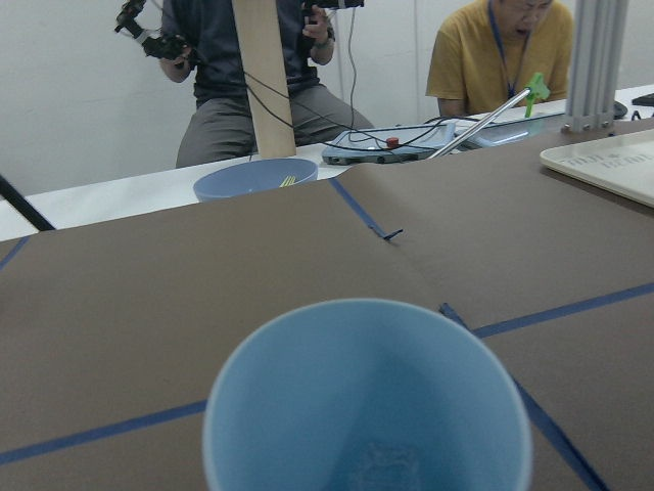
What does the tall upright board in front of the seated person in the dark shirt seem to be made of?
Wood

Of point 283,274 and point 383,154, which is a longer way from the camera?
point 383,154

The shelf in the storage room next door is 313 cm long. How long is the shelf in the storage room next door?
The shelf is 313 cm long.

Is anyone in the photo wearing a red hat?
No, nobody is.

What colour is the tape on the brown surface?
The tape is blue.

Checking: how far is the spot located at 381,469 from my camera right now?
20.8cm

